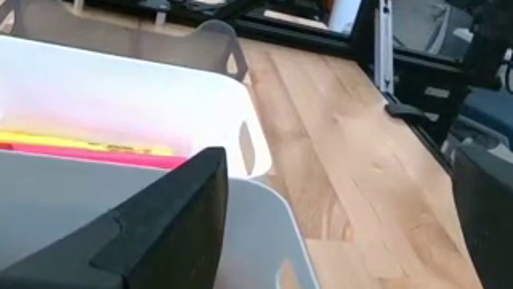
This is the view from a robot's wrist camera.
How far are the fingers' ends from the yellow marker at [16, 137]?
about 336 millimeters
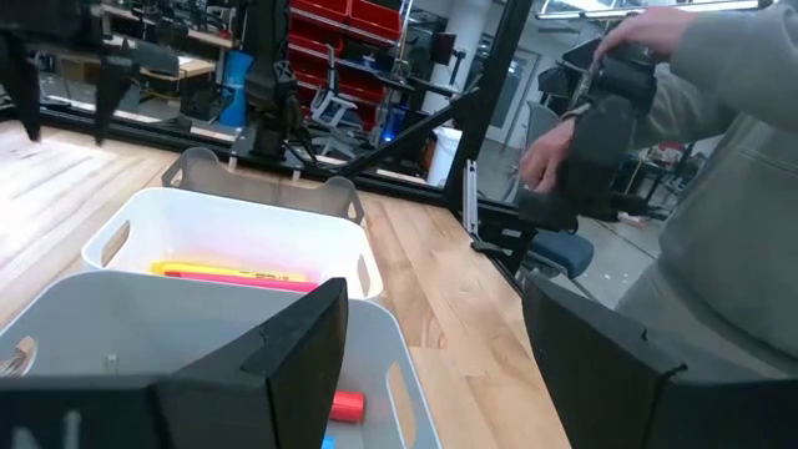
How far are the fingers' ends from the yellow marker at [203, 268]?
about 334 millimeters
